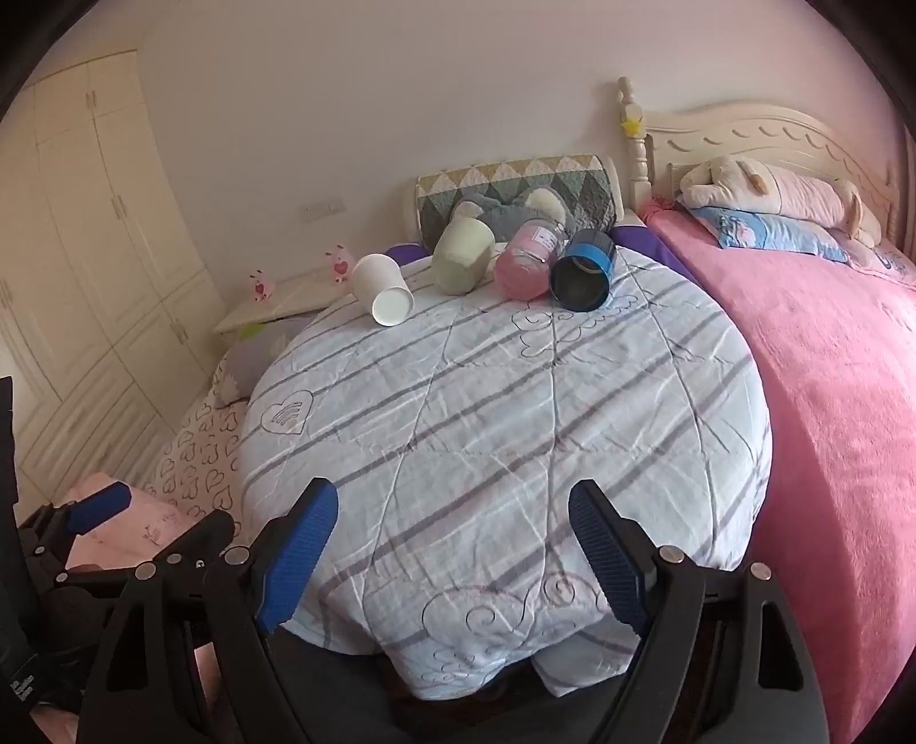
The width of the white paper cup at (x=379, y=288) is 59 mm.
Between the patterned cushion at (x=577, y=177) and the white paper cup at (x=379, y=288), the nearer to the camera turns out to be the white paper cup.
